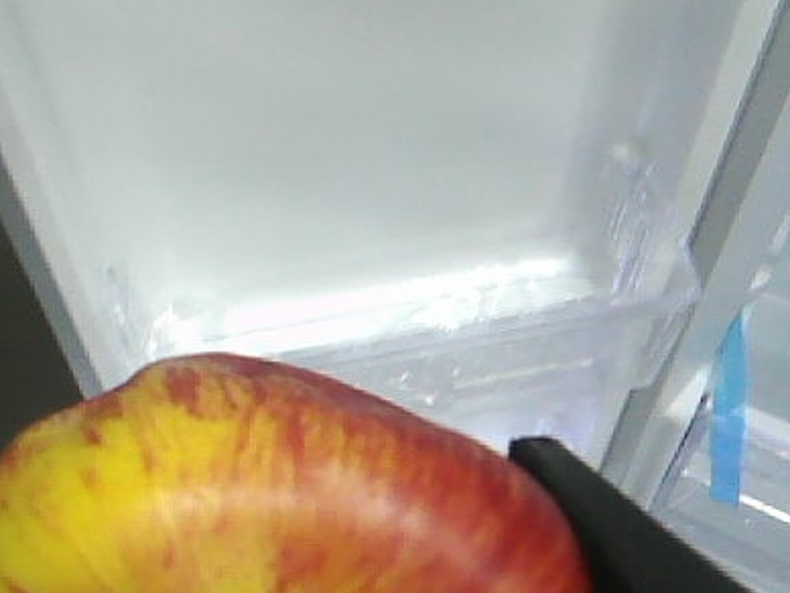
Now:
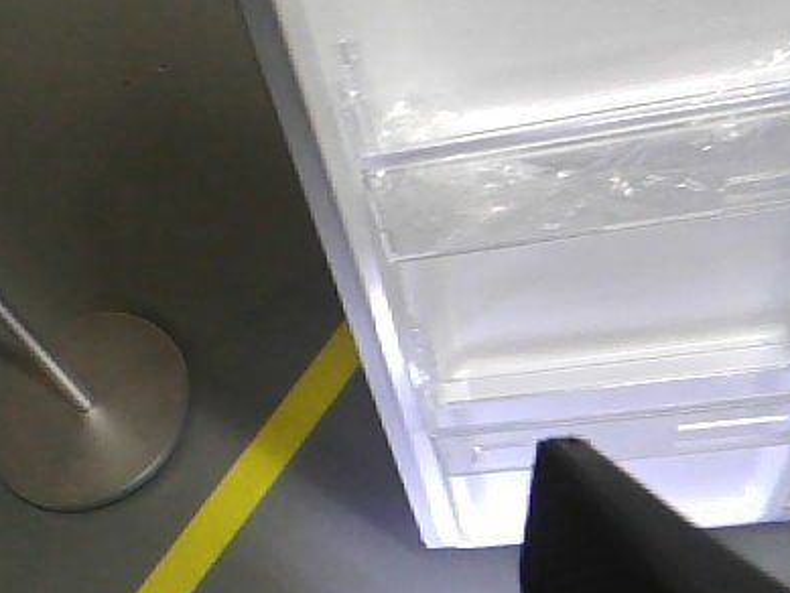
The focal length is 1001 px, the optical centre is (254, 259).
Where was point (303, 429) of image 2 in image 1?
hidden
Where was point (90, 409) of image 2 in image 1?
out of view
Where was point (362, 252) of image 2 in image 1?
hidden
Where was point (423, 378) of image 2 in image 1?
hidden
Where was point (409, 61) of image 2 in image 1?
[173, 274]
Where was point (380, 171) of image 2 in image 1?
hidden
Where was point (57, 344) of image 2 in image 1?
out of view
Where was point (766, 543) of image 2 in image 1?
out of view
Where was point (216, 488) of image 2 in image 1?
out of view
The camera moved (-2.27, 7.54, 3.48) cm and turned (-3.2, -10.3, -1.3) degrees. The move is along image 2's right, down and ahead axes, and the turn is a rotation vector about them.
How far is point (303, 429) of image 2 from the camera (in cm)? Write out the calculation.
Match in image 1: hidden, so can't triangulate
Estimated depth ≈ 123.5 cm
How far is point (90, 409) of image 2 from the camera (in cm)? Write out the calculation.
Match in image 1: out of view, so can't triangulate
Estimated depth ≈ 131.3 cm
